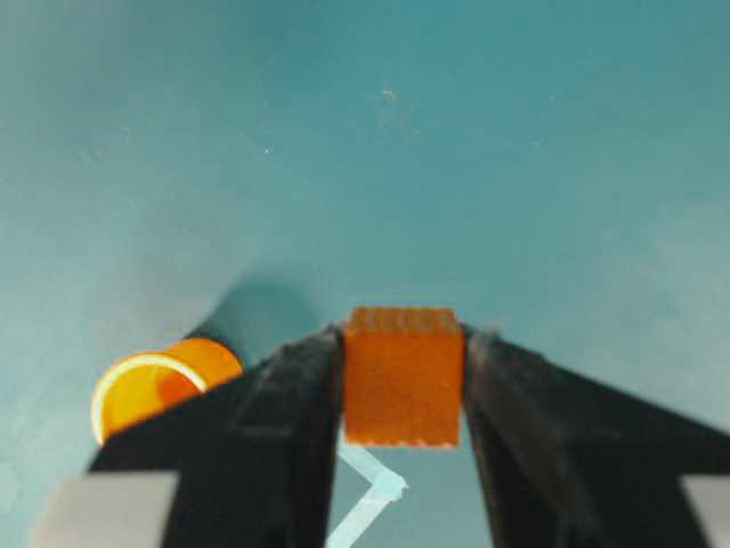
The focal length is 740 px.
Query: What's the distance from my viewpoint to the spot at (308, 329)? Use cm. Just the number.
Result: 32.0
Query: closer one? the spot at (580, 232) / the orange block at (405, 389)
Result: orange block at (405, 389)
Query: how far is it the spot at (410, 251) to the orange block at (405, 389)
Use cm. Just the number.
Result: 17.5
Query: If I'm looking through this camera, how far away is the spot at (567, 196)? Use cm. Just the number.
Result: 29.1
